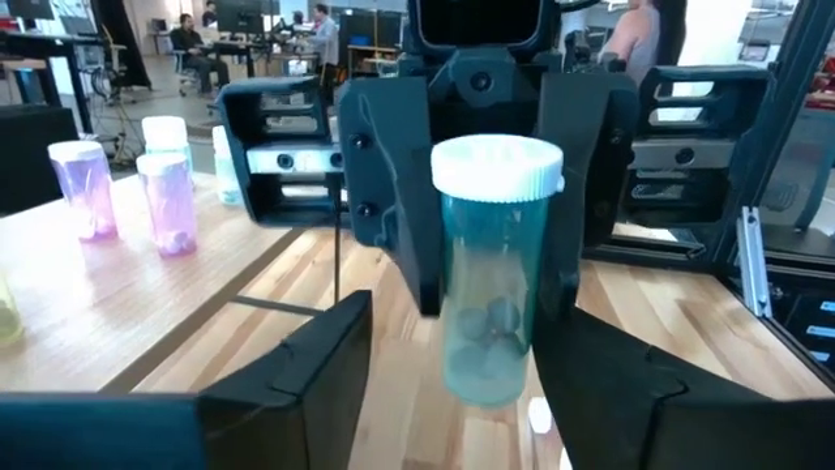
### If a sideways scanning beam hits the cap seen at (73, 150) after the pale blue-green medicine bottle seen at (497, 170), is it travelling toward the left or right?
left

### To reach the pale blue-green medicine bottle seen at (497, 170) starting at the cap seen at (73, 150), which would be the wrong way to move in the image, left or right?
left

